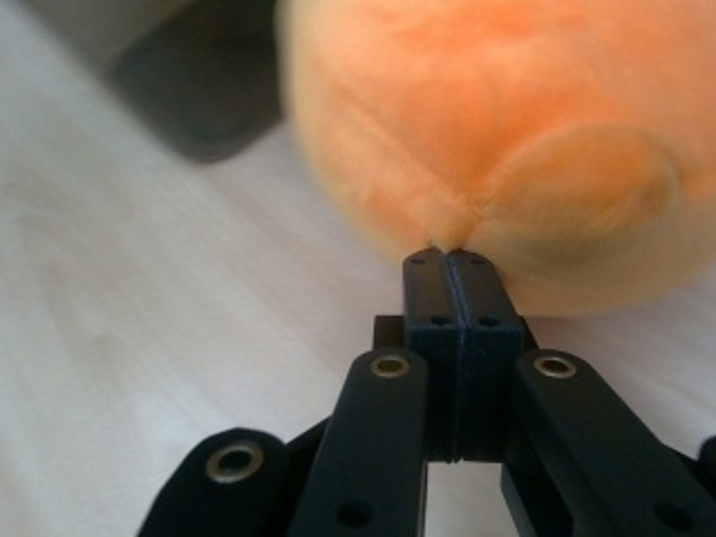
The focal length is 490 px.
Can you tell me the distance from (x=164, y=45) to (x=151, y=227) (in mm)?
125

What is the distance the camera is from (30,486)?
0.575 feet

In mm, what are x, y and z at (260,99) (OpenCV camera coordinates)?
(-47, -83, 242)

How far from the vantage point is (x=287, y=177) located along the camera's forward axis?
0.704 ft

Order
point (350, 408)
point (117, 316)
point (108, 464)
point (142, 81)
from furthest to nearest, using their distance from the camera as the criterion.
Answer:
point (142, 81), point (117, 316), point (108, 464), point (350, 408)

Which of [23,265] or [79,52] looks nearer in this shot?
[23,265]

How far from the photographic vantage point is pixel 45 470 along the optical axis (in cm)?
17.6

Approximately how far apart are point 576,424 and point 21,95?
34.0 centimetres

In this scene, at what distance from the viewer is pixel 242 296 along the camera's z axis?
7.54 inches

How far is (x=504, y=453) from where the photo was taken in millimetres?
80

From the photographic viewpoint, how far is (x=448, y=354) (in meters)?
0.079

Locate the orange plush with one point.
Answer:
[549, 124]

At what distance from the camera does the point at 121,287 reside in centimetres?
20.7

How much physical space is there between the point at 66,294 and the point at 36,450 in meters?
0.063

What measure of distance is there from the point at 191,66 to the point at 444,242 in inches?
7.97

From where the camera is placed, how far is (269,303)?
18.7cm

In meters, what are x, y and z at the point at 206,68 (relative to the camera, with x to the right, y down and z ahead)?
(-0.079, -0.106, 0.263)

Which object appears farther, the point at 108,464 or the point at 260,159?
the point at 260,159
